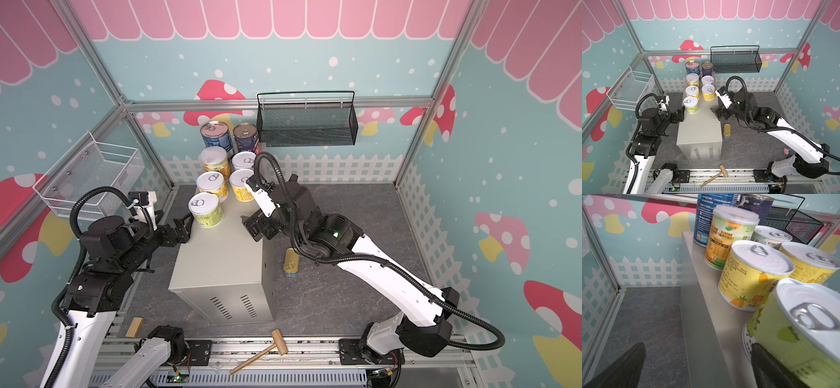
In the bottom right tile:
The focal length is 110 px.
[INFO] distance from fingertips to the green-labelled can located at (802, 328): 7.5 cm
